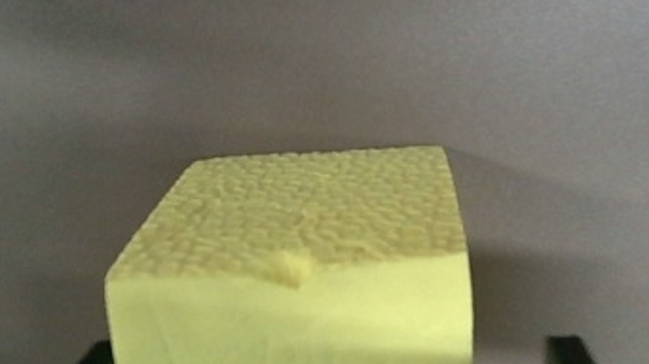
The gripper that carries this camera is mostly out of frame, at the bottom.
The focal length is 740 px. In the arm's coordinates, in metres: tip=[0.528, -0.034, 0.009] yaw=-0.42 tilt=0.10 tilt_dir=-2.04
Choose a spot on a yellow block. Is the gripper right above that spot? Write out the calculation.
Yellow block: pixel (291, 313)
Where the gripper would land: (341, 351)
Error right in the picture: about -0.004 m
Error up in the picture: about 0.038 m
Picture right, in the arm's axes = (cos(yaw), sin(yaw)) = (cos(-0.42), sin(-0.42)) = (0.913, -0.408)
Picture up, in the arm's axes = (-sin(yaw), cos(yaw)) = (0.408, 0.913)
Move = error right * picture right + error up * picture up = -0.004 * (0.913, -0.408) + 0.038 * (0.408, 0.913) = (0.012, 0.036) m
New position = tip + move = (0.528, -0.034) + (0.012, 0.036) = (0.540, 0.002) m
Distance to move = sqrt(0.012^2 + 0.036^2) = 0.038 m
Lined up (within 0.02 m)? 0.038 >= 0.02, so no
